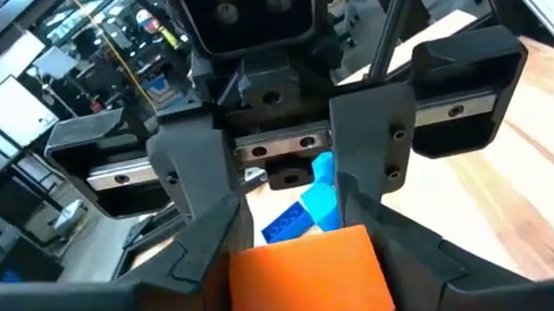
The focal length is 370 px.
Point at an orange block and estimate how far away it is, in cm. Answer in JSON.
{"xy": [308, 285], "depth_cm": 7.6}
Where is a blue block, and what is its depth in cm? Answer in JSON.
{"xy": [291, 225], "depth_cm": 45.0}
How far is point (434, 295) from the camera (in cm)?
6.0
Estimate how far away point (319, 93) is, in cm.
14.9
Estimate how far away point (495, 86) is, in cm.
14.4
